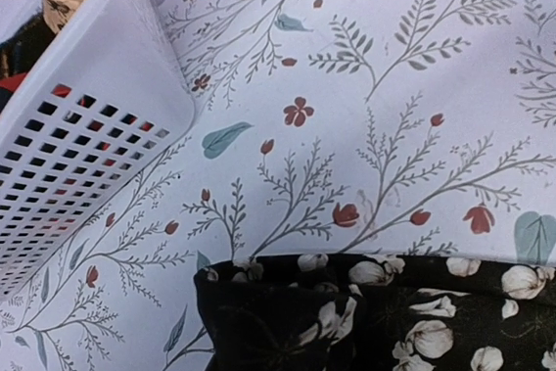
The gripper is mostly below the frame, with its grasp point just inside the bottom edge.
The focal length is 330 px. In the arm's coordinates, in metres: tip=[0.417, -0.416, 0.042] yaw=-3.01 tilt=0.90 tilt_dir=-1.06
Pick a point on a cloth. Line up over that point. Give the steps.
Cloth: pixel (448, 348)
Going straight down, the gripper lands at: (272, 368)
Error right in the picture ≈ 0.054 m
Error up in the picture ≈ 0.002 m
Picture right, in the arm's axes = (cos(yaw), sin(yaw)) = (cos(-3.01), sin(-3.01)) = (-0.991, -0.131)
Picture up, in the arm's axes = (-sin(yaw), cos(yaw)) = (0.131, -0.991)
Move = error right × picture right + error up × picture up = 0.054 × (-0.991, -0.131) + 0.002 × (0.131, -0.991) = (-0.053, -0.009) m
Goal = tip + move = (0.417, -0.416) + (-0.053, -0.009) = (0.364, -0.425) m
Length of the move = √((-0.053)² + (-0.009)²) = 0.054 m
Lined up already (within 0.02 m)? 0.054 ≥ 0.02, so no
